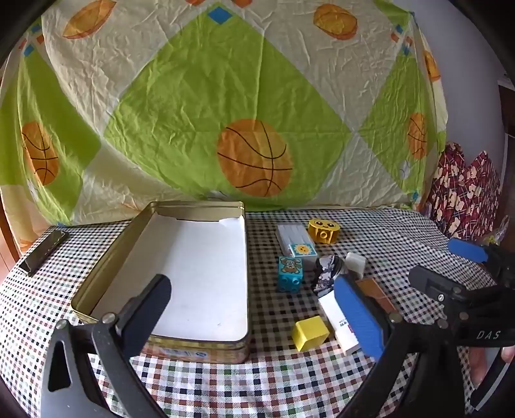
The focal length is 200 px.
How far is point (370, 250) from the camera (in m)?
0.33
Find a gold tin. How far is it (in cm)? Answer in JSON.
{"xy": [190, 350], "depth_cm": 13.4}
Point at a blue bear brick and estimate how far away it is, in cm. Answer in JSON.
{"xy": [288, 267], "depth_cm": 24.7}
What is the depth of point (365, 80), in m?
0.32
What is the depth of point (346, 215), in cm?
46.1
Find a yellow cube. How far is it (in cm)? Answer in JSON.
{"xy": [310, 332], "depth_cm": 16.2}
